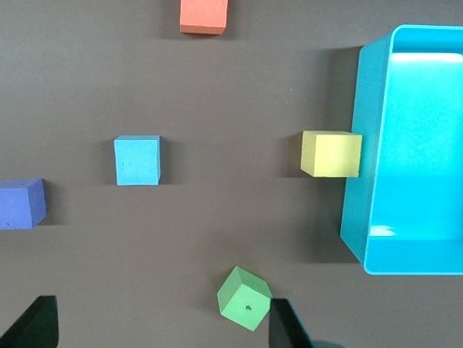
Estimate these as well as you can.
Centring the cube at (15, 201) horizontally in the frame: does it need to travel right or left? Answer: Right.
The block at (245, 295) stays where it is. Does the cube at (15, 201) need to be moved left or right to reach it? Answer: Right.
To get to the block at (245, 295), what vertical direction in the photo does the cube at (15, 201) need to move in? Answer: Down.
